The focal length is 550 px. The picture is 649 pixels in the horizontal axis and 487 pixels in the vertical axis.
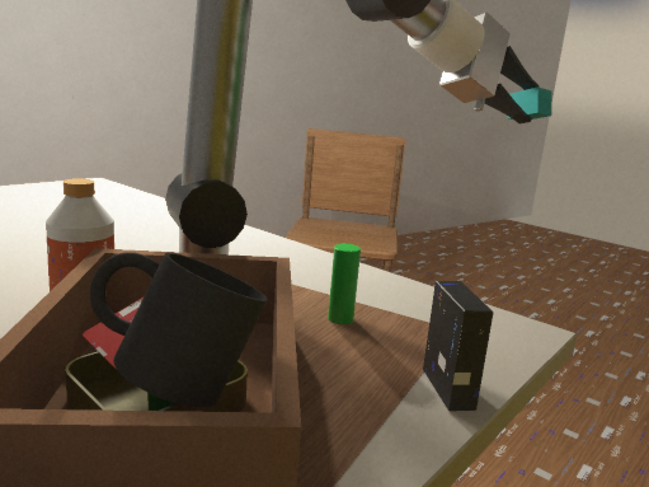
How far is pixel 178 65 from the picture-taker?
274.1cm

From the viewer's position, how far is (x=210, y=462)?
1.027 feet

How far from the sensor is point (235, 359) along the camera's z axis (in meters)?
0.374

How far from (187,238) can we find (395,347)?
0.842ft

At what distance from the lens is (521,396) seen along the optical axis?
0.521 m

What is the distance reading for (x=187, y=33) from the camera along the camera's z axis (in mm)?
2724

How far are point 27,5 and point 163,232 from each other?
6.346 ft

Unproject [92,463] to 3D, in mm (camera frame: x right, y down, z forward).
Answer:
(-127, 120, 307)

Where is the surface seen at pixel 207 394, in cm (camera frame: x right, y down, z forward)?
(-7.6, 9.8, 36.3)

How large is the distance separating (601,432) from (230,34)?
1.850 meters

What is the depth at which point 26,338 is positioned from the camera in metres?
0.390

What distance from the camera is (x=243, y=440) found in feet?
1.020

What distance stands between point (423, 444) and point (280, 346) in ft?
0.450

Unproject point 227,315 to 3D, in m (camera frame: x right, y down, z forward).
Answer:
(-0.061, 0.046, 0.353)

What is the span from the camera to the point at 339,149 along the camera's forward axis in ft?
7.749

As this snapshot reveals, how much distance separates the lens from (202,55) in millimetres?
567
